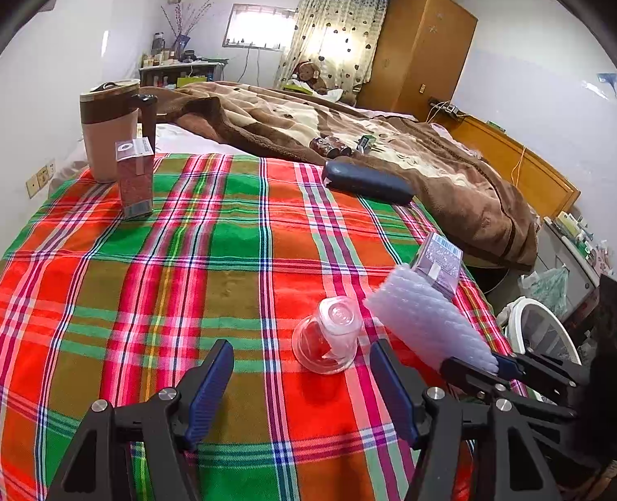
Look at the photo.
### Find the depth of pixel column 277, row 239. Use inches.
Around 9.1 in

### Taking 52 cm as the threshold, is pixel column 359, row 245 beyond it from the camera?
Nope

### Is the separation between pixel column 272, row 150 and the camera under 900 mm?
Yep

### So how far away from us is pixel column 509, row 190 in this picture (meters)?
Around 0.907 m

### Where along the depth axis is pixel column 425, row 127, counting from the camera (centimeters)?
Around 161.7 cm

